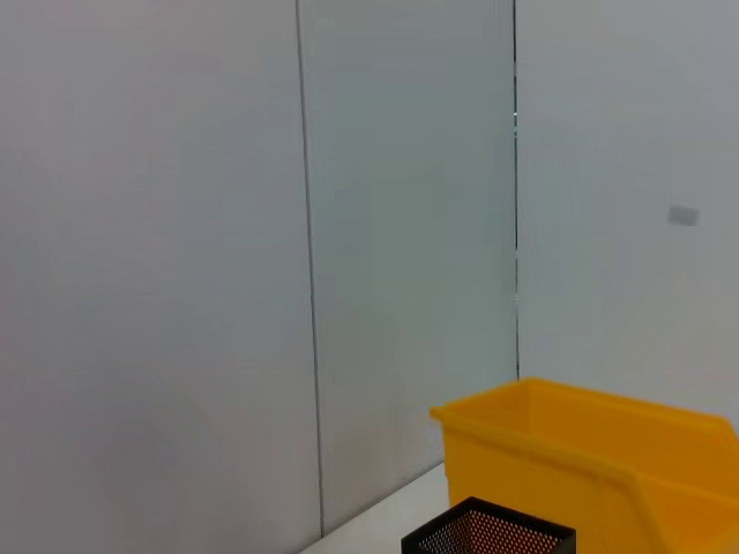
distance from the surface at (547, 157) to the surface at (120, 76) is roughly 600 mm
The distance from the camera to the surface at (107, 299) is 452 mm.
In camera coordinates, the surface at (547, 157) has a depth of 903 mm.
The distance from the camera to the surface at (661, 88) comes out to 819 mm.
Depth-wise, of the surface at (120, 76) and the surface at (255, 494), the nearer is the surface at (120, 76).
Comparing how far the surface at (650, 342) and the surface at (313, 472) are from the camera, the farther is the surface at (650, 342).
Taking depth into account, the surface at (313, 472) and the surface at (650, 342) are 474 mm apart.
